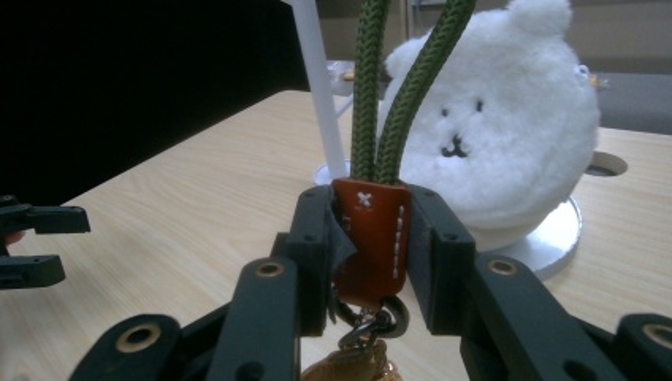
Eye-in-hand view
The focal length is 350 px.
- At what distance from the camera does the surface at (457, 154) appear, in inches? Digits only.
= 8.5
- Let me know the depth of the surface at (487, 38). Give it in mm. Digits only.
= 192
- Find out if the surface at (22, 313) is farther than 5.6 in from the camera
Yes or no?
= yes
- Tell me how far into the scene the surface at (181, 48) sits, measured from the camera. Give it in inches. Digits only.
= 38.8
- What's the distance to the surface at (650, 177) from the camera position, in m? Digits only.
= 0.318
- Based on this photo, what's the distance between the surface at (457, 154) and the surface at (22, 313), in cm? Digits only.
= 38.4
